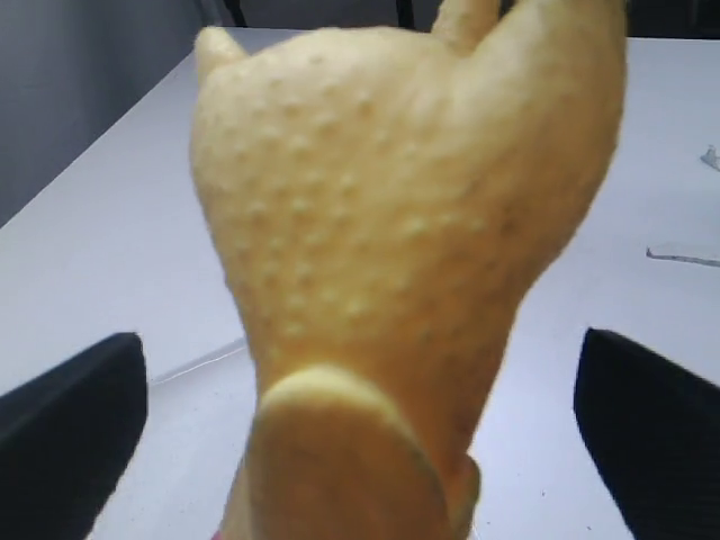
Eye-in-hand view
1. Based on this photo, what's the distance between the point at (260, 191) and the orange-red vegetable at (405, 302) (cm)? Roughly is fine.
There isn't an orange-red vegetable in this view.
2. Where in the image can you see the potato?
There isn't a potato in this view.
